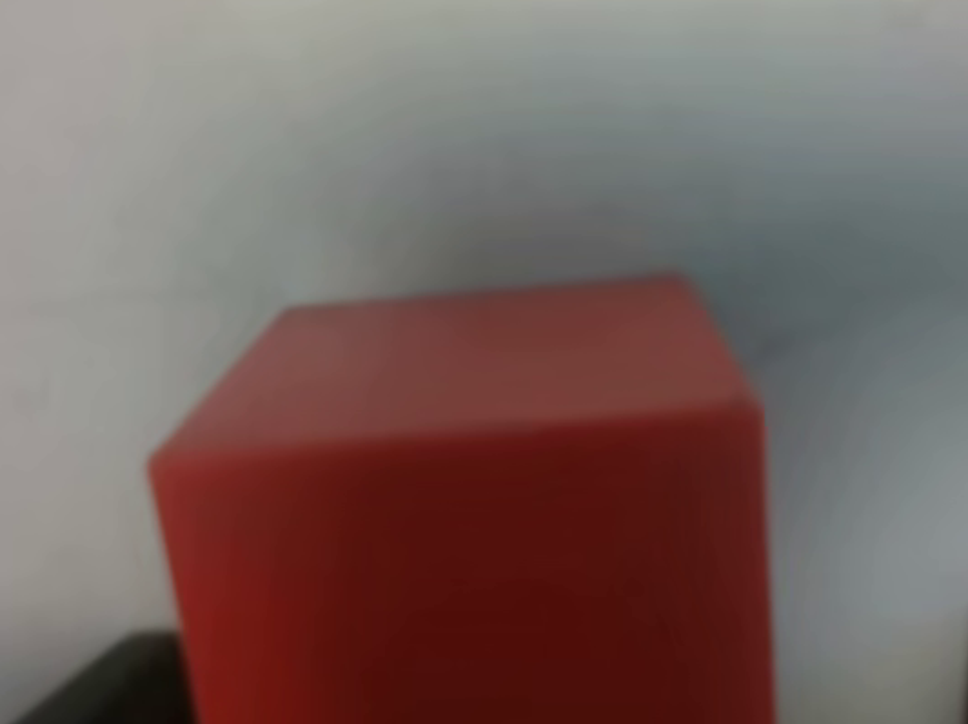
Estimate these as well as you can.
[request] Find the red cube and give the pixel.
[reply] <480, 563>
